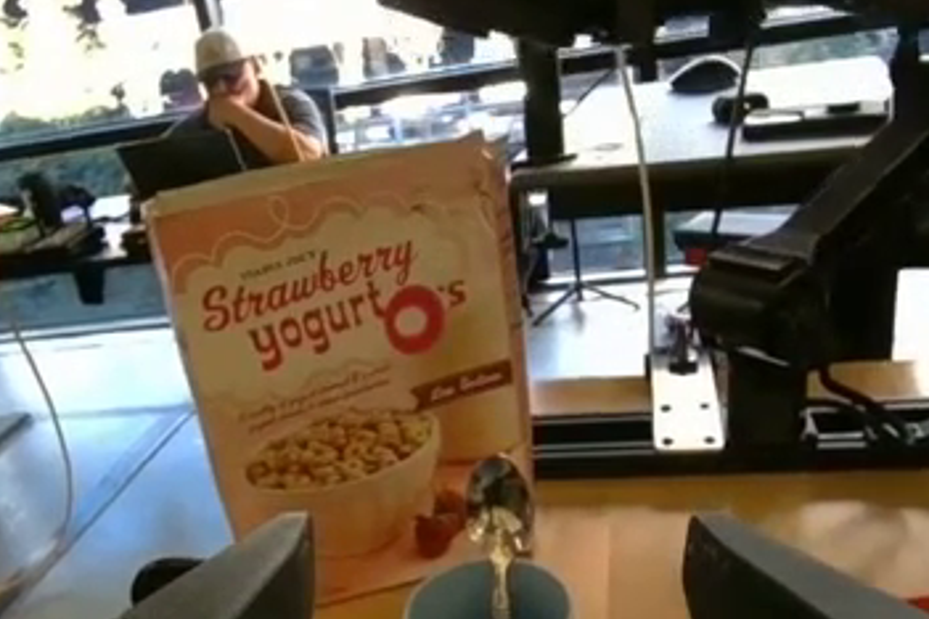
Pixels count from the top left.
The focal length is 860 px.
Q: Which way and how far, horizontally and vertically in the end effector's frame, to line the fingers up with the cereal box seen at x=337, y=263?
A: left by 2.3 inches / down by 1.6 inches
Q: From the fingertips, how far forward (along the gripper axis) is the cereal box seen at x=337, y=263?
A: approx. 15.4 inches
